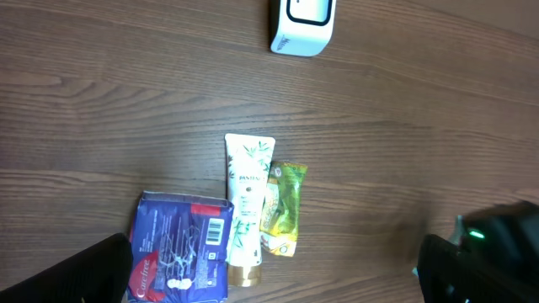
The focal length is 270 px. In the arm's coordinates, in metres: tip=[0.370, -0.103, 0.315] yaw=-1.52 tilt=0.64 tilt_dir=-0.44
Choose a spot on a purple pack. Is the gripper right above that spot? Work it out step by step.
Purple pack: pixel (180, 228)
Spot straight below the gripper: (198, 197)
Offset right in the picture ≈ -0.022 m
Offset up in the picture ≈ -0.036 m
Picture right, in the arm's axes = (cos(yaw), sin(yaw)) = (cos(-1.52), sin(-1.52)) = (0.051, -0.999)
Picture up, in the arm's axes = (-sin(yaw), cos(yaw)) = (0.999, 0.051)
Move = offset right × picture right + offset up × picture up = -0.022 × (0.051, -0.999) + (-0.036) × (0.999, 0.051) = (-0.037, 0.020) m
Target = tip + move = (0.370, -0.103) + (-0.037, 0.020) = (0.333, -0.083) m
Distance to move = √((-0.037)² + 0.020²) = 0.042 m
Lined up (within 0.02 m)? 0.042 ≥ 0.02, so no
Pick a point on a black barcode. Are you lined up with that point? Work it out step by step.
Black barcode: pixel (216, 224)
Spot straight below the gripper: (198, 197)
Offset right in the picture ≈ 0.021 m
Offset up in the picture ≈ -0.033 m
Picture right, in the arm's axes = (cos(yaw), sin(yaw)) = (cos(-1.52), sin(-1.52)) = (0.051, -0.999)
Picture up, in the arm's axes = (-sin(yaw), cos(yaw)) = (0.999, 0.051)
Move = offset right × picture right + offset up × picture up = 0.021 × (0.051, -0.999) + (-0.033) × (0.999, 0.051) = (-0.032, -0.023) m
Target = tip + move = (0.370, -0.103) + (-0.032, -0.023) = (0.338, -0.126) m
Distance to move = √((-0.032)² + (-0.023)²) = 0.039 m
Lined up (within 0.02 m)? 0.039 ≥ 0.02, so no
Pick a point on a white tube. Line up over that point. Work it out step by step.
White tube: pixel (249, 148)
Spot straight below the gripper: (198, 197)
Offset right in the picture ≈ 0.074 m
Offset up in the picture ≈ 0.071 m
Picture right, in the arm's axes = (cos(yaw), sin(yaw)) = (cos(-1.52), sin(-1.52)) = (0.051, -0.999)
Picture up, in the arm's axes = (-sin(yaw), cos(yaw)) = (0.999, 0.051)
Move = offset right × picture right + offset up × picture up = 0.074 × (0.051, -0.999) + 0.071 × (0.999, 0.051) = (0.075, -0.070) m
Target = tip + move = (0.370, -0.103) + (0.075, -0.070) = (0.445, -0.173) m
Distance to move = √(0.075² + (-0.070)²) = 0.103 m
Lined up before the move (within 0.02 m)? 0.103 ≥ 0.02, so no
